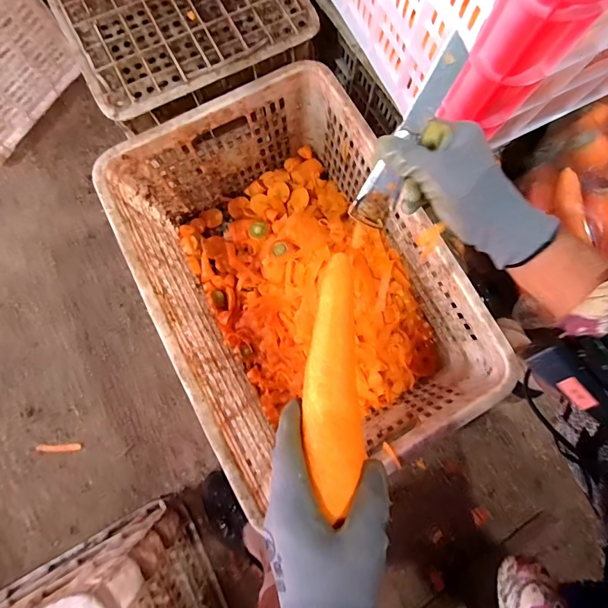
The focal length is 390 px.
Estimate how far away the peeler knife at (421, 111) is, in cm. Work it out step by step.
Edge pixels: (465, 45), (364, 223)
Physical span across the line of sight ≈ 17.7 cm
Apparent span = √((465 − 364)² + (223 − 45)²) = 205 px
Depth = focal length × physical span ÷ apparent span = 390 × 17.7 ÷ 205 = 33.7 cm
